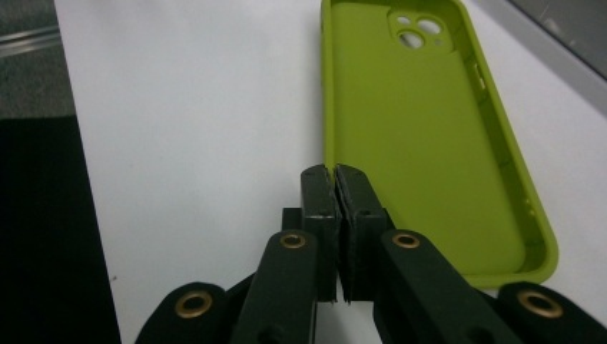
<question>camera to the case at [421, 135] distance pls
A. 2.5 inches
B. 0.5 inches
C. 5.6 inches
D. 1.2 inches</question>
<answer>C</answer>
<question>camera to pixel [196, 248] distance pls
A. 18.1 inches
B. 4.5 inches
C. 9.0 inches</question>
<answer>B</answer>
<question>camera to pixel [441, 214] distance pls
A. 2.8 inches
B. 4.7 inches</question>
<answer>B</answer>
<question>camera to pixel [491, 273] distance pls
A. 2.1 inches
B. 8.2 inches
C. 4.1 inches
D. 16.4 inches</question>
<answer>C</answer>
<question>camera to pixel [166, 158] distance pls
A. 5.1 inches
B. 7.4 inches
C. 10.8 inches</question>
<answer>A</answer>
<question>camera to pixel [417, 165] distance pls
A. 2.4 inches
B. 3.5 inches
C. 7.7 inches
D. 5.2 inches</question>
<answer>D</answer>
